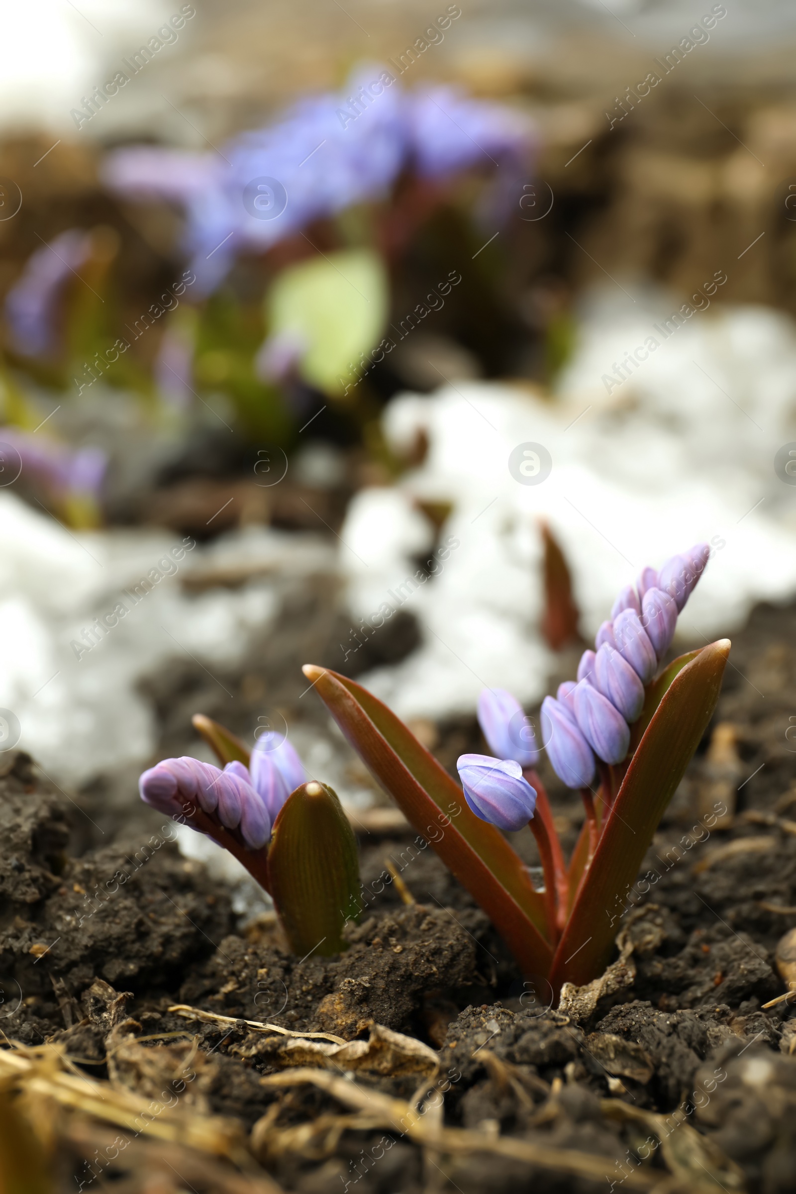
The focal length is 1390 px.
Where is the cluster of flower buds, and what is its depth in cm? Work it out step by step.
Position in the image: (618, 670)
Opposite edges: (558, 775), (699, 544)
Span in pixels = sqrt((699 - 558)**2 + (775 - 544)**2) = 271 px
True span ~ 3.6 cm
Depth = focal length * true span / span in pixels = 1390 * 3.6 / 271 = 18.5 cm
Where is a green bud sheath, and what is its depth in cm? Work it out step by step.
Position in the image: (314, 870)
Opposite edges: (310, 782), (318, 953)
Span in pixels = sqrt((318 - 310)**2 + (953 - 782)**2) = 171 px
True span ~ 2.4 cm
Depth = focal length * true span / span in pixels = 1390 * 2.4 / 171 = 19.5 cm
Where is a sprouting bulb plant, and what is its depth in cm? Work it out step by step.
Position in the image: (584, 747)
Opposite edges: (469, 887), (705, 547)
Span in pixels = sqrt((705 - 469)**2 + (887 - 547)**2) = 414 px
True span ~ 5.6 cm
Depth = focal length * true span / span in pixels = 1390 * 5.6 / 414 = 18.8 cm
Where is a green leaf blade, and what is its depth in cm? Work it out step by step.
Position in the image: (639, 813)
Opposite edges: (557, 990), (722, 639)
Span in pixels = sqrt((722 - 557)**2 + (990 - 639)**2) = 388 px
True span ~ 5.1 cm
Depth = focal length * true span / span in pixels = 1390 * 5.1 / 388 = 18.3 cm
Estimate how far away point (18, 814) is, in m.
0.21
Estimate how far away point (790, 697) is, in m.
0.26
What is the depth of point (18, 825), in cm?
20.4
